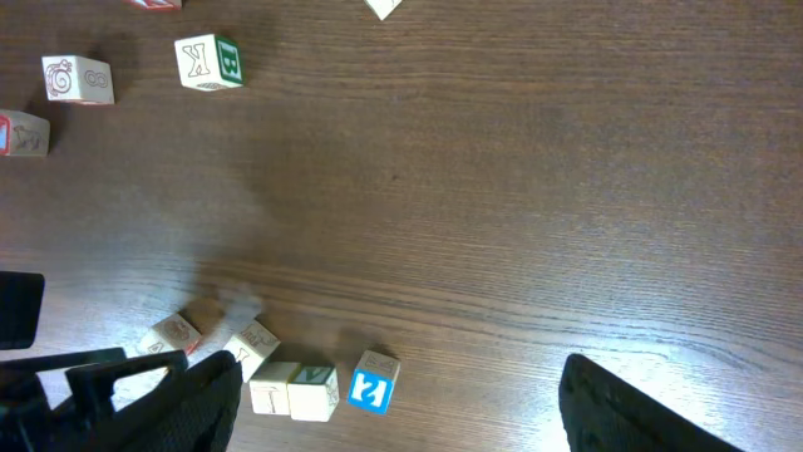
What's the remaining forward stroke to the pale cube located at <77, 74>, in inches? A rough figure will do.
9 in
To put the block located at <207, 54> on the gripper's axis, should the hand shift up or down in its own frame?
Up
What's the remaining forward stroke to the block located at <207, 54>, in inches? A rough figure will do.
9 in
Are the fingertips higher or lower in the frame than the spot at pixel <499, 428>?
Higher
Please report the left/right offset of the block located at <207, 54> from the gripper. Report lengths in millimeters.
Left by 130 mm
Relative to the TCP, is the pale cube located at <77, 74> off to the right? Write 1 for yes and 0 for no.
0
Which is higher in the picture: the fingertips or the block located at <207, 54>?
The block located at <207, 54>
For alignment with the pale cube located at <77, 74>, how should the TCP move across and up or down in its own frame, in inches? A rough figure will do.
Left by 9 in, then up by 2 in
